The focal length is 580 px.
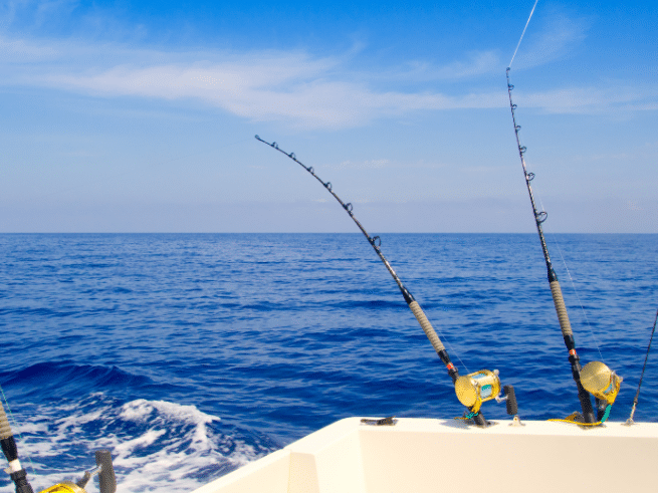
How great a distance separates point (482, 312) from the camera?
15.7 meters

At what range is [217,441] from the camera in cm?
612

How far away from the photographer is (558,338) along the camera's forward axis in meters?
12.1

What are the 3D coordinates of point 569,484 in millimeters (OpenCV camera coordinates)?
(1046, 1044, 2614)

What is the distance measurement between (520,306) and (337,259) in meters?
26.6

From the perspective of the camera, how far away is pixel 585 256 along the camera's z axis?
138 feet

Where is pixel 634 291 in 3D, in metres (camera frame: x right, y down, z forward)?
(10.29, 1.54, 20.42)

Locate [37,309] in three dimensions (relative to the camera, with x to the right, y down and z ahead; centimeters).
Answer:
(-850, 185, 1656)

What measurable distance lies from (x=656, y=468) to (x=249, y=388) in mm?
6436

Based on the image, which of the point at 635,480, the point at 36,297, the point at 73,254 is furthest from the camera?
the point at 73,254

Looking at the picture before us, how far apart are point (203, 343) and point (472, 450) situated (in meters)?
9.60

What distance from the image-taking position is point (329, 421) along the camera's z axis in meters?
6.99

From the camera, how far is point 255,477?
231 centimetres

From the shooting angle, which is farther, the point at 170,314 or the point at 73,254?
the point at 73,254

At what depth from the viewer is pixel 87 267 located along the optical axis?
33140 mm

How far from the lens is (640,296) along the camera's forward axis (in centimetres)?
1901

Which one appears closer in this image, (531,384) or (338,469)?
(338,469)

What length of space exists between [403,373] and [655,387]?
138 inches

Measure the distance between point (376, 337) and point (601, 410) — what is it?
9.34m

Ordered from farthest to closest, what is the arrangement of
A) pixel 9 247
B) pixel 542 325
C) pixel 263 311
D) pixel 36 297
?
pixel 9 247, pixel 36 297, pixel 263 311, pixel 542 325

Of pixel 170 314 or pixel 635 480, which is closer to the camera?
pixel 635 480

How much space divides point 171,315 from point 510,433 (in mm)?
13830

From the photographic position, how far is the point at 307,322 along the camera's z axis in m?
14.3
